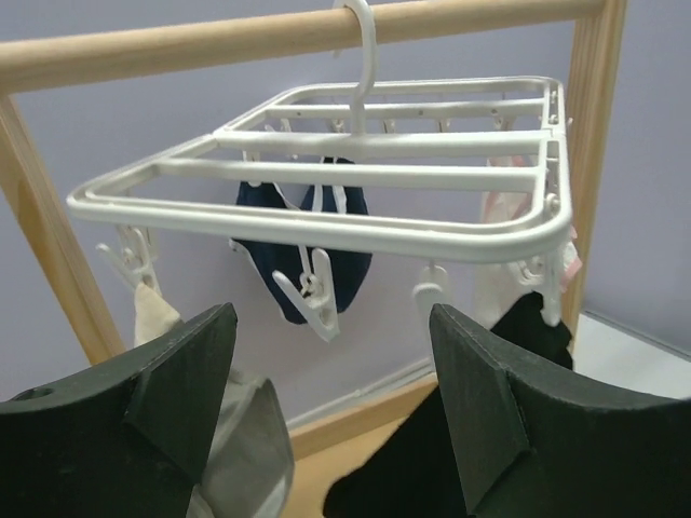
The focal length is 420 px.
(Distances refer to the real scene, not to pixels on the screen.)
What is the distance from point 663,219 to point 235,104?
73.7 cm

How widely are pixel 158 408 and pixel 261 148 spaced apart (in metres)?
0.35

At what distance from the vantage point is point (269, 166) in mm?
319

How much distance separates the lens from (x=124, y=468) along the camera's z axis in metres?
0.08

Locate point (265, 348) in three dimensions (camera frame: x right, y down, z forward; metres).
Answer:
(-0.133, 0.132, 0.672)

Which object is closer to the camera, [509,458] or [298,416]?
[509,458]

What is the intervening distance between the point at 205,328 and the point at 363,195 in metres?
0.50

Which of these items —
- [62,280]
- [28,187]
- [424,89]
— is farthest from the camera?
[424,89]

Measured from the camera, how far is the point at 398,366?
2.705ft

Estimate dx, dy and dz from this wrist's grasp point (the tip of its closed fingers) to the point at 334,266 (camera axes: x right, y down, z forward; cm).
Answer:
(-1.4, -1.5, 44.3)

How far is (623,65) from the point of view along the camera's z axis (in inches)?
28.03

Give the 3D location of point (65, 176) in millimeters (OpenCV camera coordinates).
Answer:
(-308, -96, 455)

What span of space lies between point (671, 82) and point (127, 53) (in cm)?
78.0

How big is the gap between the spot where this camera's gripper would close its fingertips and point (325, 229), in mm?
76

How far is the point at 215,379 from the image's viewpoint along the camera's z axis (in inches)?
5.08

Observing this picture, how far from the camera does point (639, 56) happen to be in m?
0.69

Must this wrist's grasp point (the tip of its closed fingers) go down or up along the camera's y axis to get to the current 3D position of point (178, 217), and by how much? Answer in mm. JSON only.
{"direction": "up", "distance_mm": 45}

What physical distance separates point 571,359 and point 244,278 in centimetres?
46.3

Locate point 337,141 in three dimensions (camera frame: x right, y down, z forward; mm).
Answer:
(-10, -110, 376)

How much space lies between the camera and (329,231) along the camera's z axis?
21.6cm

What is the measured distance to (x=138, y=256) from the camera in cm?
29.3

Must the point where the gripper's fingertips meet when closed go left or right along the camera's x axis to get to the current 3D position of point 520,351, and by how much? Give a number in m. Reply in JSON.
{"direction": "right", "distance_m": 0.046}

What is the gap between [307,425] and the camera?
0.64 m

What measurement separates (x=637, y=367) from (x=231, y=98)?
778 mm

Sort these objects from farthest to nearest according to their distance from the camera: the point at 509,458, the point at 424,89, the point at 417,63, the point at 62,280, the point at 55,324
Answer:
the point at 417,63
the point at 55,324
the point at 424,89
the point at 62,280
the point at 509,458

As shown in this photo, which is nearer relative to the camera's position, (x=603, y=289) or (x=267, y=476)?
(x=267, y=476)

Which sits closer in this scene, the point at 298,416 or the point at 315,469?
the point at 315,469
